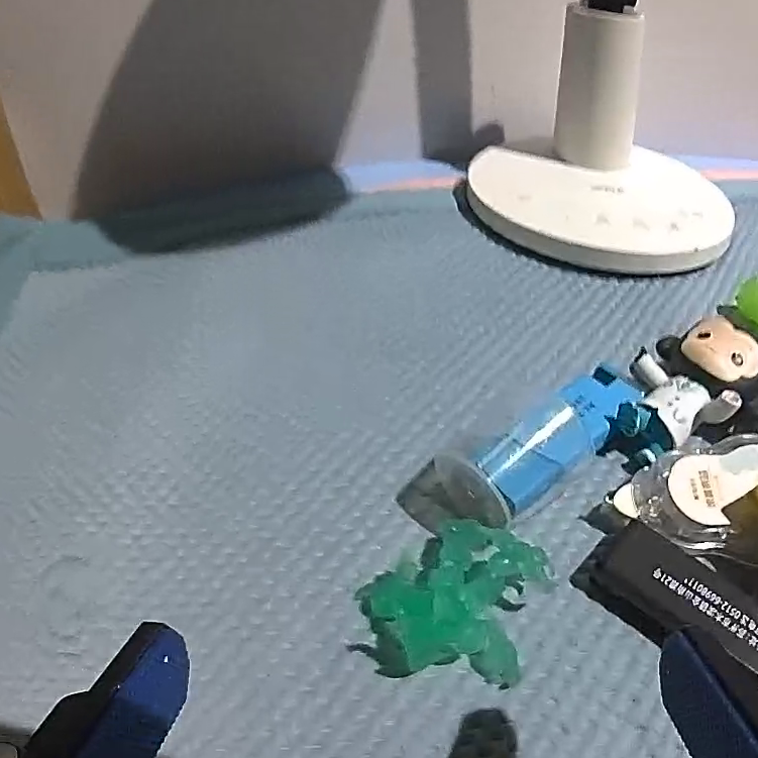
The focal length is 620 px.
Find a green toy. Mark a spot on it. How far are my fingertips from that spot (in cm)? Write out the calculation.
Where the fingertips would meet: pixel (417, 616), depth ≈ 13.1 cm
Green toy: pixel (428, 610), depth ≈ 16.0 cm
Ahead = object depth − fingertip depth = 16.0 − 13.1 = 2.9 cm
Right of the fingertips ≈ 0.3 cm
Down from the fingertips ≈ 0.6 cm
Straight-line distance = √(ahead² + right² + down²) = √(2.9² + 0.3² + 0.6²) = 3.0 cm
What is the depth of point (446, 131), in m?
0.374
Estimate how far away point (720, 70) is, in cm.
34.7
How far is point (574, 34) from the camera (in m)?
0.274
